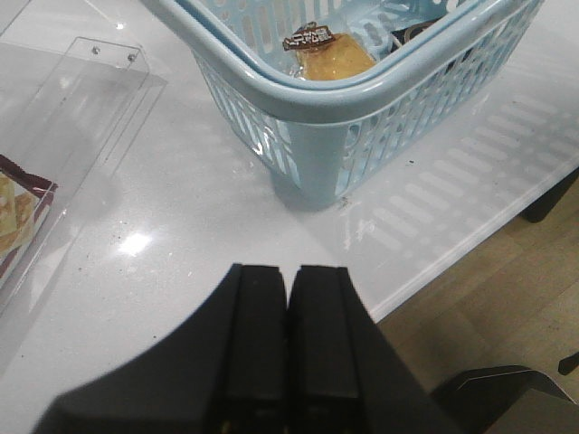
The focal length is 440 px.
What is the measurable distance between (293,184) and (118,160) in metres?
0.18

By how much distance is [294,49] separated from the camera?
39.9 cm

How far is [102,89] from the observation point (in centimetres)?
49.1

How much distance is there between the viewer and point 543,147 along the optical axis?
41.5 centimetres

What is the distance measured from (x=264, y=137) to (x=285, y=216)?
7.7cm

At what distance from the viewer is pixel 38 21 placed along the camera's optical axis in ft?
1.82

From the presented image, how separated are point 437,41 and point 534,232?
114.6cm

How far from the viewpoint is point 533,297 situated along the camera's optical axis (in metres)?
1.13

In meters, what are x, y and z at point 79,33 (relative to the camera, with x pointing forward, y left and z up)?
(0.538, 0.254, 0.196)

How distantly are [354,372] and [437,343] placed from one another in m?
1.12

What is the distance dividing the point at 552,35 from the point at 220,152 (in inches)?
14.82

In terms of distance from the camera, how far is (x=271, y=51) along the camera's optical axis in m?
0.47

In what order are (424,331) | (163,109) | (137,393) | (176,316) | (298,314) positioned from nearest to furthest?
(137,393)
(298,314)
(176,316)
(163,109)
(424,331)

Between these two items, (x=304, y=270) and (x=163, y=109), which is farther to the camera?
(x=163, y=109)

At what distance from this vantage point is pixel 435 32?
0.788 ft

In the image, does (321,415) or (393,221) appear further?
(393,221)

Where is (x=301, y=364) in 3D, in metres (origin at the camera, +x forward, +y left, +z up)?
(0.078, -0.002, -0.029)

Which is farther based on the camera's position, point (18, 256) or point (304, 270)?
point (18, 256)

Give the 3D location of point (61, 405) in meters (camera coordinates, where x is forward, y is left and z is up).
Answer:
(0.063, 0.032, -0.029)

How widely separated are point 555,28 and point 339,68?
0.866 feet

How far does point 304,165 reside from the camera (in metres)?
0.33

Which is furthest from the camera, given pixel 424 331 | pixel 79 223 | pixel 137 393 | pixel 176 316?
pixel 424 331

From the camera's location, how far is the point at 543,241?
1196 millimetres
